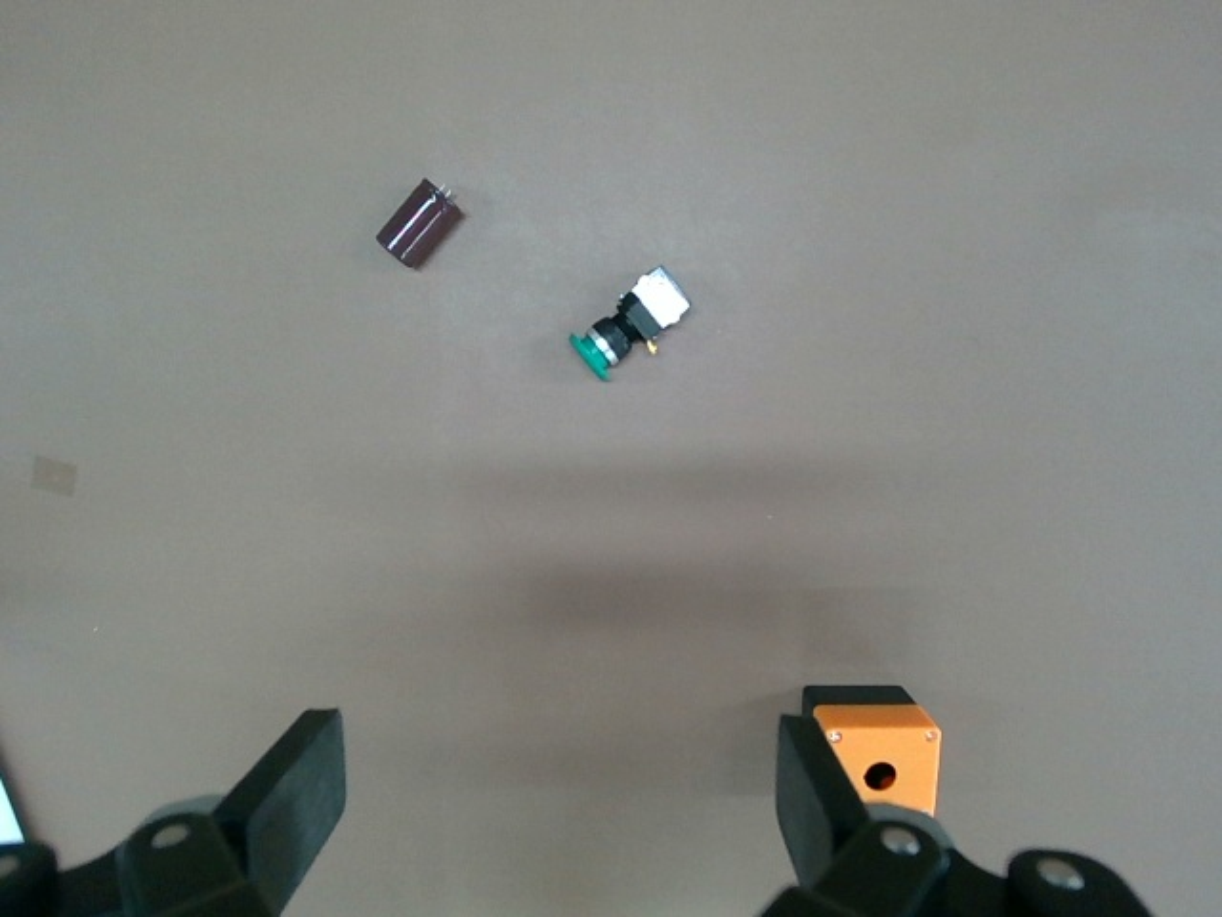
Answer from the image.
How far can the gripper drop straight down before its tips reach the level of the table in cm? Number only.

36.4

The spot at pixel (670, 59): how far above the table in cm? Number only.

0.0

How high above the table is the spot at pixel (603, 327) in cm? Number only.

2.1

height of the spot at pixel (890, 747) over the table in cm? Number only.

6.3

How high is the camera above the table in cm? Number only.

51.6

